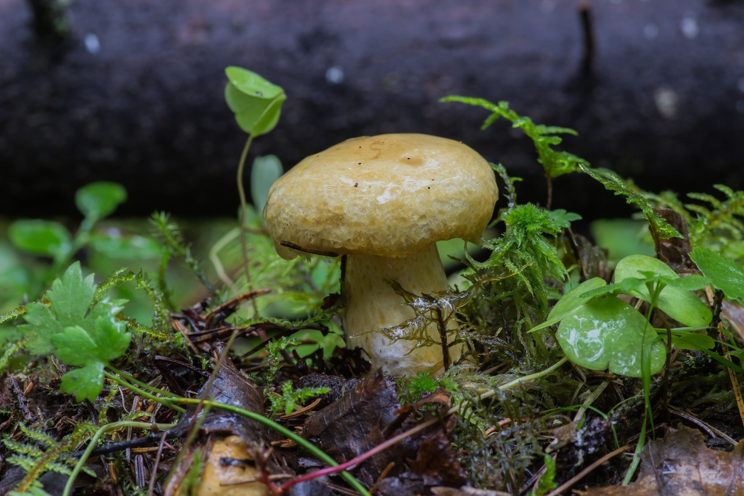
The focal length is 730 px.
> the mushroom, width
4.9cm
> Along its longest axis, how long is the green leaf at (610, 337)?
2.0cm
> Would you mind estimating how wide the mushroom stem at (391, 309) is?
2.5cm
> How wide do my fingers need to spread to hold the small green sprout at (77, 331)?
2.2cm
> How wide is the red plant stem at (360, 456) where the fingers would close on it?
0.1cm
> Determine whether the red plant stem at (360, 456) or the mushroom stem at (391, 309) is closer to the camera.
The red plant stem
